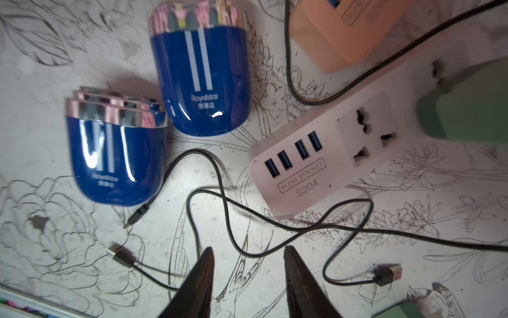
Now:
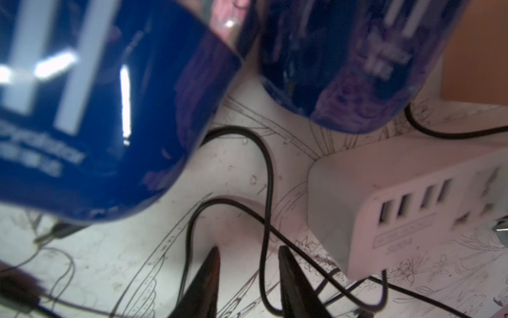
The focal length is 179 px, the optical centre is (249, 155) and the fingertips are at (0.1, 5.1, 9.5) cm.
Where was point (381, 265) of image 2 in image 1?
[301, 205]
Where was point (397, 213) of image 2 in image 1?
[284, 166]
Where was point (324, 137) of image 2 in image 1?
[244, 135]
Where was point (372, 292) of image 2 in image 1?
[379, 249]
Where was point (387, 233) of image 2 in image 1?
[286, 181]
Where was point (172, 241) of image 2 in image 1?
[183, 222]
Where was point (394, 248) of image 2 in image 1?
[303, 190]
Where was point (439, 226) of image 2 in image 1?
[337, 165]
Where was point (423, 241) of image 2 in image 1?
[332, 180]
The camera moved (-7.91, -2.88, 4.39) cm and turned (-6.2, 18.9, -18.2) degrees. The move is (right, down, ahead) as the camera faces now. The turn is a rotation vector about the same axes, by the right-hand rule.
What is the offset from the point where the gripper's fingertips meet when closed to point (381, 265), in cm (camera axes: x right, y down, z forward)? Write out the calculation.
Same point in image 1: (301, 205)
Lens distortion: small
With the camera's turn undone = (301, 205) rotated by (6.2, -18.9, 18.2) degrees = (227, 188)
Parallax in x = 227 - 381 = -154 px
Pixels from centre = 227 - 249 = -22 px
Depth = (focal length · move right - pixels from centre · move ahead) / parallax = (179 · (-7.91) - (-22) · 4.39) / (-154) = (-1415.89 - (-96.58)) / (-154) = -1319.31 / (-154) = 8.6 cm
Right of the camera ≈ 6.3 cm
Down from the camera ≈ 4.9 cm
Offset = (right, down, depth) - fingertips = (6.3, 4.9, 8.6) - (0.1, 5.1, 9.5) = (6.2, -0.2, -0.9) cm
Is that point where the fingertips would close? no
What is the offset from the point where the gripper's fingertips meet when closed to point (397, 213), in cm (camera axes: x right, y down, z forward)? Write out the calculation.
Same point in image 1: (284, 166)
Lens distortion: small
With the camera's turn undone = (284, 166) rotated by (6.2, -18.9, 18.2) degrees = (223, 148)
Parallax in x = 223 - 397 = -174 px
Pixels from centre = 223 - 249 = -26 px
Depth = (focal length · move right - pixels from centre · move ahead) / parallax = (179 · (-7.91) - (-26) · 4.39) / (-174) = (-1415.89 - (-114.14)) / (-174) = -1301.75 / (-174) = 7.5 cm
Right of the camera ≈ 6.3 cm
Down from the camera ≈ 2.3 cm
Offset = (right, down, depth) - fingertips = (6.3, 2.3, 7.5) - (0.1, 5.1, 9.5) = (6.2, -2.8, -2.0) cm
Is that point where the fingertips would close? no
